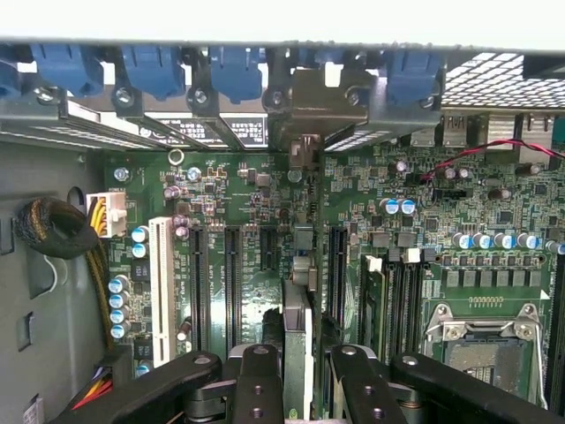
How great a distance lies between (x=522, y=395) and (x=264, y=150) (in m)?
0.227

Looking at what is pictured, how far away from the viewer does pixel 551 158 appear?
20.9 centimetres

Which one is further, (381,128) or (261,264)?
(261,264)

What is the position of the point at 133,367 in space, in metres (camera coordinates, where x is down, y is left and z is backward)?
(0.091, 0.089, -0.208)

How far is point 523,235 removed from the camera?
210 mm

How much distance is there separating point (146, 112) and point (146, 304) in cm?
14.6

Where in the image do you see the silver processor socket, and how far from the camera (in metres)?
(481,349), 0.217 metres

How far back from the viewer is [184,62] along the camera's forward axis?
8.6cm

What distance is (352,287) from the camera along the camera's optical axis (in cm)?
21.1

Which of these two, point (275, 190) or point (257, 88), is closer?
point (257, 88)

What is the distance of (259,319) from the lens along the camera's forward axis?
21.1 cm

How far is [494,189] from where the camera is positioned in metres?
0.209

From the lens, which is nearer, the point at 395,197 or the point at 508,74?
the point at 508,74

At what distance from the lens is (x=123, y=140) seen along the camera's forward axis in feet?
0.499

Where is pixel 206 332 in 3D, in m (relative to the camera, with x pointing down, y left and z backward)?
(0.071, 0.046, -0.210)

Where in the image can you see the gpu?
[299, 309]

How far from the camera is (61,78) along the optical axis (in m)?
0.081

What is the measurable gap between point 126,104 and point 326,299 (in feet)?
0.517

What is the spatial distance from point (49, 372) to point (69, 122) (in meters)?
0.131

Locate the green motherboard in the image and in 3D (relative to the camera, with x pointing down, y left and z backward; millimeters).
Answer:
[257,208], at (-5, 14, -206)
